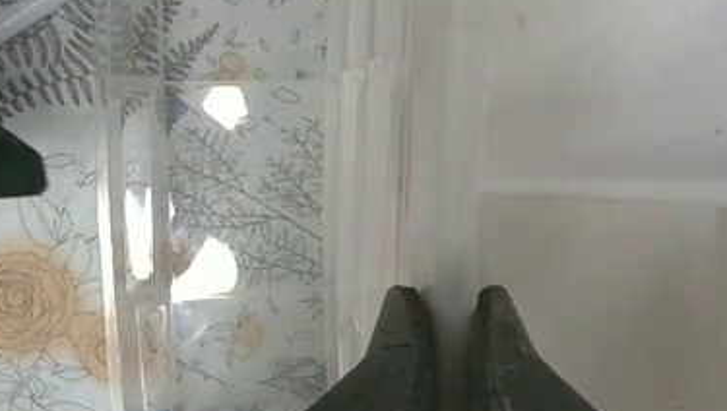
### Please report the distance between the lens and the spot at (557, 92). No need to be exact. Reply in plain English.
Depth: 22 centimetres.

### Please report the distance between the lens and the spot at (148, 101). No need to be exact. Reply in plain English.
Depth: 34 centimetres.

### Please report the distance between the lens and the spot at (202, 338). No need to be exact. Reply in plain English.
Depth: 35 centimetres.

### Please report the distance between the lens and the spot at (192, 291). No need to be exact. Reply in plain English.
Depth: 35 centimetres.

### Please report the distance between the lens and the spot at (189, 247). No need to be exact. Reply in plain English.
Depth: 35 centimetres.

